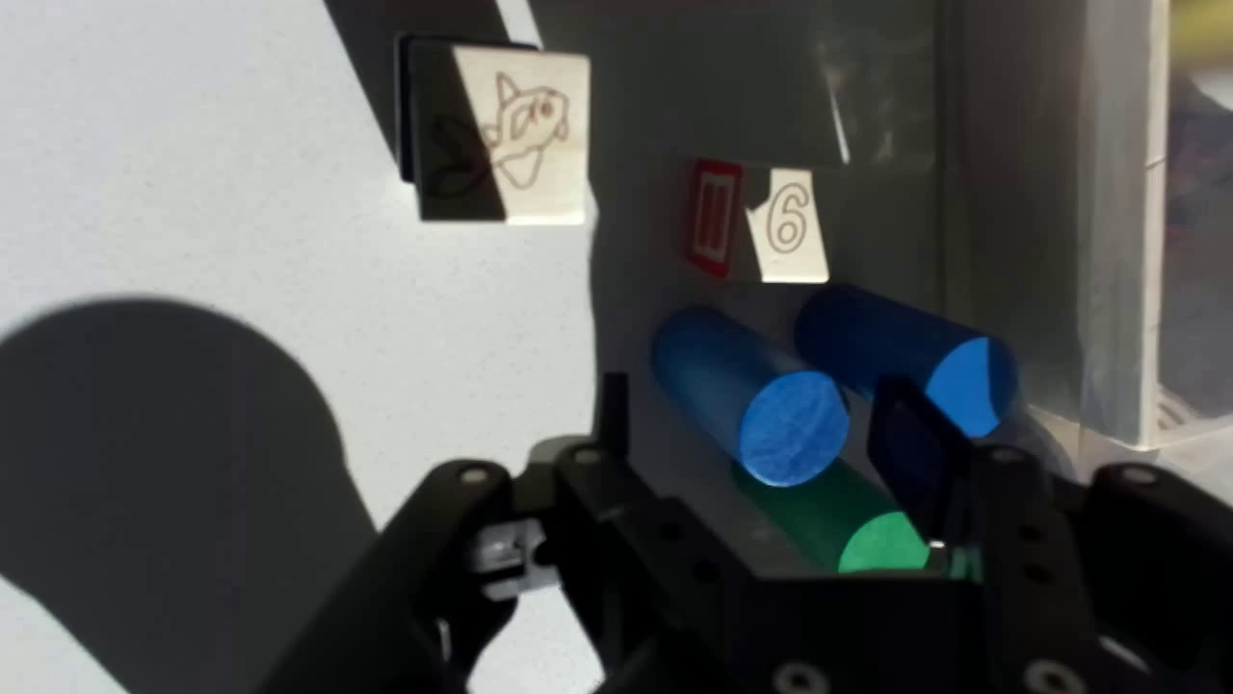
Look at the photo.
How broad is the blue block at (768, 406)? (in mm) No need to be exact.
approximately 27 millimeters
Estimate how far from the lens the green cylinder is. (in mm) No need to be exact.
approximately 187 millimeters
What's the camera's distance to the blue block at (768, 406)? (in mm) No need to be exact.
approximately 159 millimeters
